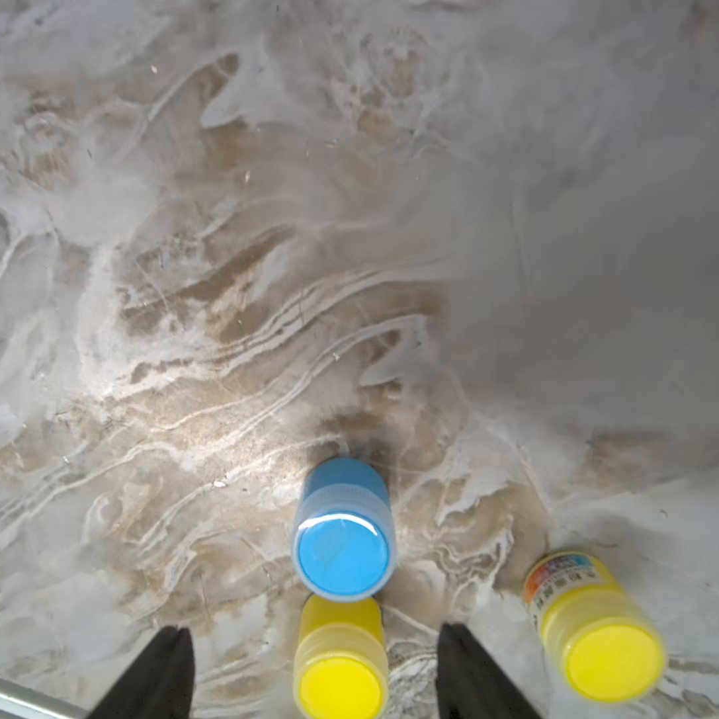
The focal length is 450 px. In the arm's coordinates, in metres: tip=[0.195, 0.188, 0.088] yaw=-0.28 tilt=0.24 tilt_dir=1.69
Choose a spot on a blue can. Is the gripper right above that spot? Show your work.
Blue can: at (342, 549)
Spot straight below the gripper: (331, 532)
Offset right in the picture ≈ 0.004 m
Offset up in the picture ≈ -0.005 m
Picture right, in the arm's axes = (cos(yaw), sin(yaw)) = (cos(-0.28), sin(-0.28)) = (0.961, -0.276)
Picture up, in the arm's axes = (-sin(yaw), cos(yaw)) = (0.276, 0.961)
Move = offset right · picture right + offset up · picture up = 0.004 · (0.961, -0.276) + (-0.005) · (0.276, 0.961) = (0.002, -0.006) m
Target = tip + move = (0.195, 0.188) + (0.002, -0.006) = (0.197, 0.182) m
Length of the move = √(0.002² + (-0.006)²) = 0.006 m
Lined up (within 0.02 m)? 0.006 < 0.02, so yes
